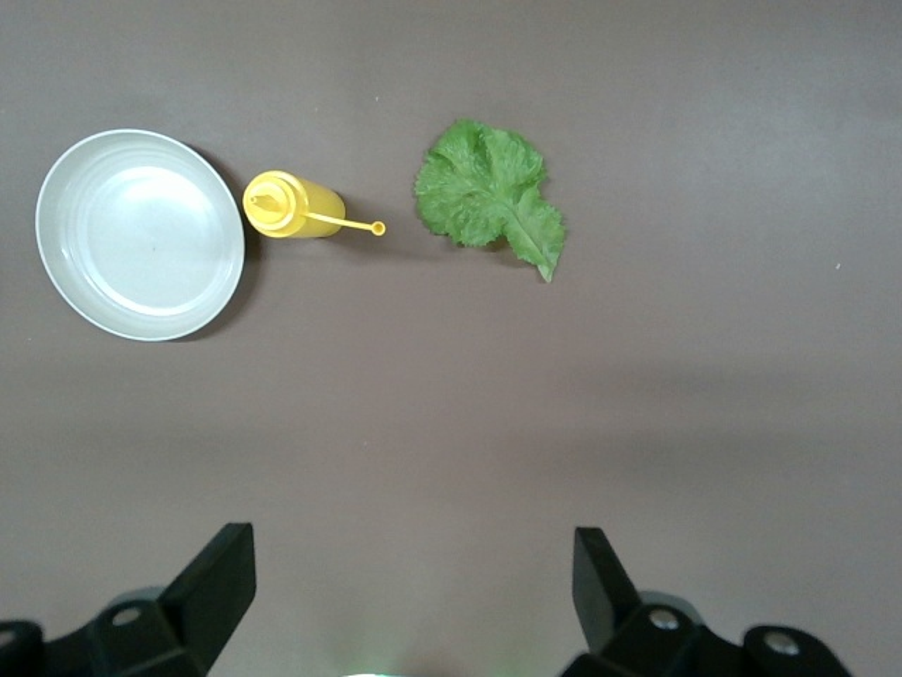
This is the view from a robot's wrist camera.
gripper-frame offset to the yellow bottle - 0.106 meters to the left, 0.129 meters up and 0.240 meters forward
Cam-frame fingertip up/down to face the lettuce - Up
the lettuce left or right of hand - Right
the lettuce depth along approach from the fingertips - 0.372 meters
